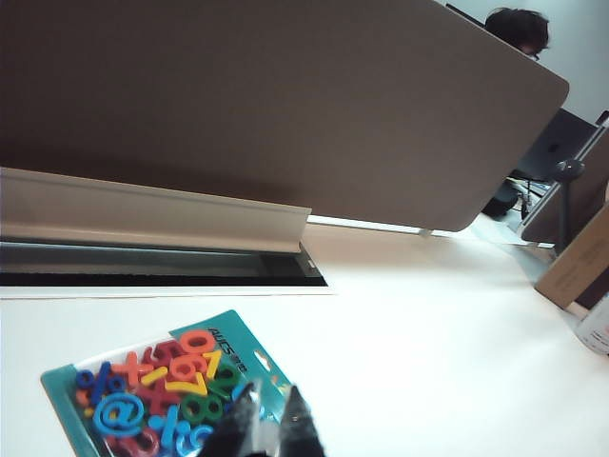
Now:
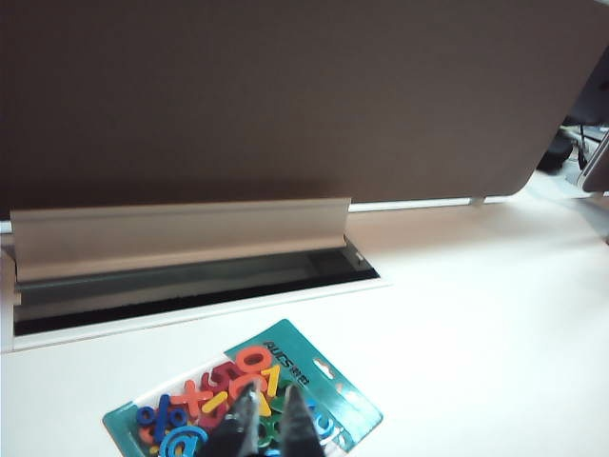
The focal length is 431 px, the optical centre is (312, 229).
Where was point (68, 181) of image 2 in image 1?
[39, 145]
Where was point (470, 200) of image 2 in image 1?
[419, 230]
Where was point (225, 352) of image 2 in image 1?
[170, 332]
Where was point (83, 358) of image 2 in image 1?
[27, 317]
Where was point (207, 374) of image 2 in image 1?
[150, 349]
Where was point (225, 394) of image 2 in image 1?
[164, 369]
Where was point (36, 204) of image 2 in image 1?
[2, 162]
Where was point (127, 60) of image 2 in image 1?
[120, 40]
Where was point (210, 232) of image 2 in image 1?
[172, 218]
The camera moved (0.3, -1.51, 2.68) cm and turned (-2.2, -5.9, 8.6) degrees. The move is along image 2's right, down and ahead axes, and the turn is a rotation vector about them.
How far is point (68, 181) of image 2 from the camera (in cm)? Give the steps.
Match in image 1: (39, 145)
Lens distortion: small
Corrected for the turn = (39, 145) rotated by (2.2, 5.9, -8.6) degrees = (86, 170)
Parallax in x = 86 - 68 = 18 px
Pixels from centre = 86 - 312 = -226 px
Depth = (focal length · move right - pixels from centre · move ahead) / parallax = (431 · 0.3 - (-226) · 2.68) / 18 = (129.3 - (-605.68)) / 18 = 734.98 / 18 = 40.8 cm
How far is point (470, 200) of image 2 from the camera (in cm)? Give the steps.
Match in image 1: (419, 230)
Lens distortion: small
Corrected for the turn = (419, 230) rotated by (2.2, 5.9, -8.6) degrees = (465, 193)
Parallax in y = 193 - 200 = -7 px, too small to triangulate
Depth by eye ≈ 77.8 cm
